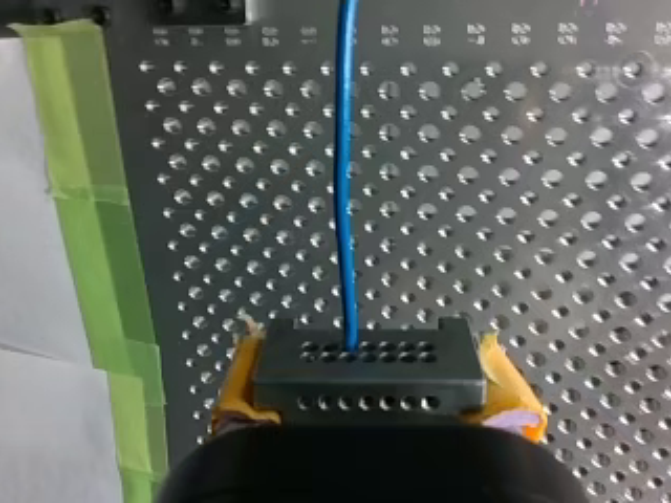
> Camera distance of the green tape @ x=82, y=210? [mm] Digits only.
387
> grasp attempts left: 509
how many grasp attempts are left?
There are 509 grasp attempts left.
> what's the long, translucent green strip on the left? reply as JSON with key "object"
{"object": "tape"}
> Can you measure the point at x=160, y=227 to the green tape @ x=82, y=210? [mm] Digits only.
51
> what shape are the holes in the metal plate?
round
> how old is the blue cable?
The photo can't show how old the blue cable is.
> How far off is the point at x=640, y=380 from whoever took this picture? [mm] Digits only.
327
